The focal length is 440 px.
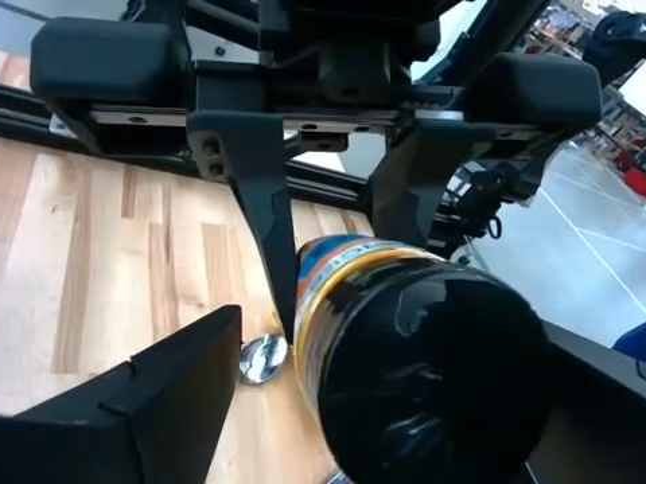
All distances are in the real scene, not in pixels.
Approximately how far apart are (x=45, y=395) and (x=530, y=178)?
72.5cm

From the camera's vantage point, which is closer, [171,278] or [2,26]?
[171,278]

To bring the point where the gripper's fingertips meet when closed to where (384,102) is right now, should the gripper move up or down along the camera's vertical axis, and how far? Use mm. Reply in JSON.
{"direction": "up", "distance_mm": 70}

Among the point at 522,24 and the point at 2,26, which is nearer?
the point at 522,24

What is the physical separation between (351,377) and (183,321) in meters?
0.375

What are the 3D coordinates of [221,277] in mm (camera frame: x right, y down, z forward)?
(-110, 39, 474)

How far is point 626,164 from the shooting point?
4381 millimetres

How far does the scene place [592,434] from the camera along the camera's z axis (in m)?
0.071

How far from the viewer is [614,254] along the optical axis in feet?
11.474

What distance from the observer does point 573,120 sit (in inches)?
5.86

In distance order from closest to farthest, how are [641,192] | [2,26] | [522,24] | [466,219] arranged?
[522,24]
[466,219]
[2,26]
[641,192]

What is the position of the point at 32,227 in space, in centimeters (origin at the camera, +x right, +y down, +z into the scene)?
(-27.3, -1.3, 41.1)

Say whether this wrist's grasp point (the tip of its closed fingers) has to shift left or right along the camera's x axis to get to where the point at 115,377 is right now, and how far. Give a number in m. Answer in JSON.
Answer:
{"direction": "left", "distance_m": 0.044}

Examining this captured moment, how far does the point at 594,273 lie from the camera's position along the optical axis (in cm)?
324.5

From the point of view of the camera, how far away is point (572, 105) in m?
0.147

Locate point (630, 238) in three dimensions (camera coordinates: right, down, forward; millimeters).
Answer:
(2816, -30, 3913)

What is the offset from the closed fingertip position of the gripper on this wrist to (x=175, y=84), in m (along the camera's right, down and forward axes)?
(-0.058, -0.069, 0.027)

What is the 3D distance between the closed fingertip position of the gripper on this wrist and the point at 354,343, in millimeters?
40

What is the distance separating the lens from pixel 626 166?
4395 mm

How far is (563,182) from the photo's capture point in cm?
417.9

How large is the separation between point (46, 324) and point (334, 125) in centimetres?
31.8

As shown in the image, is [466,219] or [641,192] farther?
[641,192]

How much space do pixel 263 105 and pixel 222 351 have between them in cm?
8.8

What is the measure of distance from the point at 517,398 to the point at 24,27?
9.108 feet

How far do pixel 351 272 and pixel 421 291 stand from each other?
0.82 inches

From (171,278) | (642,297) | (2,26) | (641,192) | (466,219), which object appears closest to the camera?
(171,278)

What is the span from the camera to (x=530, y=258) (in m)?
2.915
